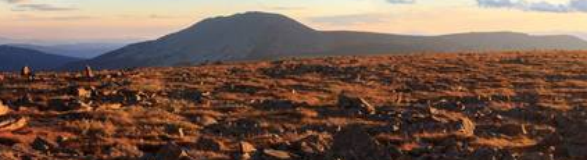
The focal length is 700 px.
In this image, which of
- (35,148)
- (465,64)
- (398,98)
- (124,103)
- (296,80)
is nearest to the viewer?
(35,148)

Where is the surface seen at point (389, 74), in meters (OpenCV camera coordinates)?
(8.08, -0.47, 58.35)

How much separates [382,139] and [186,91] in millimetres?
16375

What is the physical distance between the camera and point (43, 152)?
2231 cm

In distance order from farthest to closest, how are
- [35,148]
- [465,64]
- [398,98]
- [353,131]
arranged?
[465,64], [398,98], [353,131], [35,148]

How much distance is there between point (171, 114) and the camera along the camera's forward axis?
1337 inches

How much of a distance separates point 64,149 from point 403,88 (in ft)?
98.3

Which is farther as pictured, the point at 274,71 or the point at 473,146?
the point at 274,71

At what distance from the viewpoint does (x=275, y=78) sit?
5412cm

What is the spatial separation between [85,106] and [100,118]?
2.74m

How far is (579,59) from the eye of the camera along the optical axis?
74984 mm

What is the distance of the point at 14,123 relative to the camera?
90.4ft

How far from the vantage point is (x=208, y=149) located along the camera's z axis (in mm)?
26084

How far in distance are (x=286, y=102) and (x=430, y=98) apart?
10527 mm

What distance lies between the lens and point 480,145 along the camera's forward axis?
30006 millimetres

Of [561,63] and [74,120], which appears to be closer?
[74,120]

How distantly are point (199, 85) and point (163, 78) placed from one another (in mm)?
4694

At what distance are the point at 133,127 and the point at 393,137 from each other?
11257mm

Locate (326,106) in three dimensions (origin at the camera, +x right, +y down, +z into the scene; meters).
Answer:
(1.91, 1.48, 39.36)

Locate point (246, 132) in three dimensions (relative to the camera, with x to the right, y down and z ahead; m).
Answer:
(-2.06, 2.33, 31.12)

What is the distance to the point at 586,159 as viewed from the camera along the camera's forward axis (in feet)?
92.1

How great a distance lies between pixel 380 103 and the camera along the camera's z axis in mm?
41753
